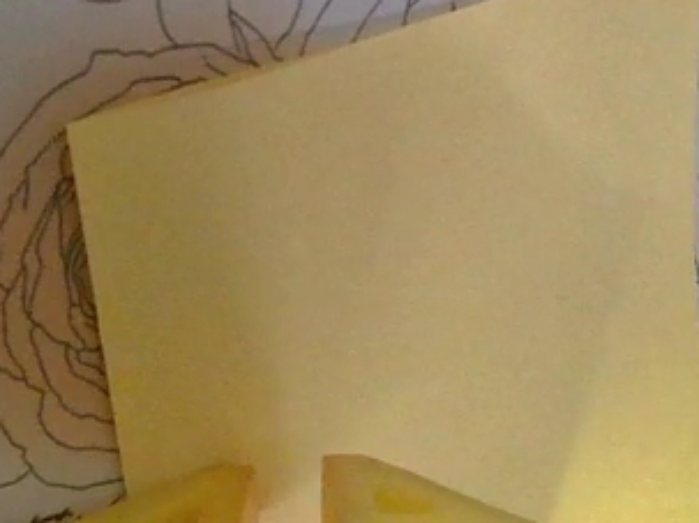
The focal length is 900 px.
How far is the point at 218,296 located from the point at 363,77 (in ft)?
0.085

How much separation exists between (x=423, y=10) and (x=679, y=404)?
9.7cm

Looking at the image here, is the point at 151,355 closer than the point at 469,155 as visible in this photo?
Yes

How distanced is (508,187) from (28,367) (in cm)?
6.1

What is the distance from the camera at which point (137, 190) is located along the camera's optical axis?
0.075 metres

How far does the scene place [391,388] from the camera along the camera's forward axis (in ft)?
0.343

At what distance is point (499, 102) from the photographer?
0.342ft

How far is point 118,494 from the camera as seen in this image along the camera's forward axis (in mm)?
85

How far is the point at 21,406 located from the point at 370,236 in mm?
39

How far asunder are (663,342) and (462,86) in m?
0.071

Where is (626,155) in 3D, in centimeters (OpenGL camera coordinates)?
(3.8, 1.5, -12.7)

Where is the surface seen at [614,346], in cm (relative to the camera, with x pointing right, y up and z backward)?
(3.9, -1.2, -13.9)

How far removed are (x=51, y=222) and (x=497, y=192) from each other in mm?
56

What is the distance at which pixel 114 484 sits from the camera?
0.084m

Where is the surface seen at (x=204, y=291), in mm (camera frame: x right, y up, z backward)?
(-13, -3, -83)

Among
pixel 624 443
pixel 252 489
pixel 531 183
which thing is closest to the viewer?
pixel 252 489

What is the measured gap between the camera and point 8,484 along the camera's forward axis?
0.076m

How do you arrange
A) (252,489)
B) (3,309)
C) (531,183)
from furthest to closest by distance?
(531,183) → (252,489) → (3,309)

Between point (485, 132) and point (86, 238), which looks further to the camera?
point (485, 132)

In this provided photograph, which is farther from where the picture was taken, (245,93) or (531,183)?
(531,183)

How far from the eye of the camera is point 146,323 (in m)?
0.080

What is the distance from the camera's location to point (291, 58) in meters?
0.083

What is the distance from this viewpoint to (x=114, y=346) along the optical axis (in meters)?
0.079
